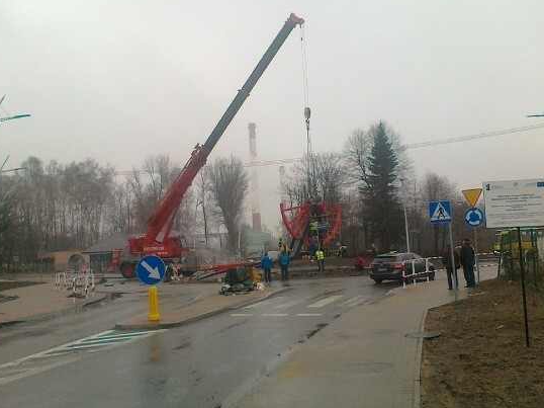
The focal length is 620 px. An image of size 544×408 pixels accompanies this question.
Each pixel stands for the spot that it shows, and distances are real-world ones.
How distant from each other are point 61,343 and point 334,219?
39.2m

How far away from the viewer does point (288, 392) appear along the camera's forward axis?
7549 mm

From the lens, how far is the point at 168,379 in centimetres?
898

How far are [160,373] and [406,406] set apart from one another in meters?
4.25

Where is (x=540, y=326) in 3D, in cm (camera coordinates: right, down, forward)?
(485, 221, 1129)

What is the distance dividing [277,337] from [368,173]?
53.0m

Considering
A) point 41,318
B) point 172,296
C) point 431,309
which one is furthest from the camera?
point 172,296

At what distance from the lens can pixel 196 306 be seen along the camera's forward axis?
19.7 metres

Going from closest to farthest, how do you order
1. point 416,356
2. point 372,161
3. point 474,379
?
1. point 474,379
2. point 416,356
3. point 372,161

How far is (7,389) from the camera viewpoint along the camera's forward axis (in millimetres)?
8758

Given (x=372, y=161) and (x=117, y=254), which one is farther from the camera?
(x=372, y=161)

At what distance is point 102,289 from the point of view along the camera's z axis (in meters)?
34.7

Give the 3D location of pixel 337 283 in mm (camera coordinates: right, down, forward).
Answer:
(3135, 3841, 29840)

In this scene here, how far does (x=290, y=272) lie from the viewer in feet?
130

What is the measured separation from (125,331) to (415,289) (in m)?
12.8

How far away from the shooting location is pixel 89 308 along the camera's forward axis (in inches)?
892

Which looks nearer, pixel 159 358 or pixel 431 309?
pixel 159 358

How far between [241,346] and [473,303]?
7419 mm

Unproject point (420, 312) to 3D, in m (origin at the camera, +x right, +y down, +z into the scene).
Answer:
(3.74, 2.73, 15.72)

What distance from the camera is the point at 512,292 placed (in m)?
18.3

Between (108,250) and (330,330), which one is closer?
(330,330)

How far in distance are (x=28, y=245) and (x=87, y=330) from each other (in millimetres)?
65708

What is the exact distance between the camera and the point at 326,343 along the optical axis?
11328 mm
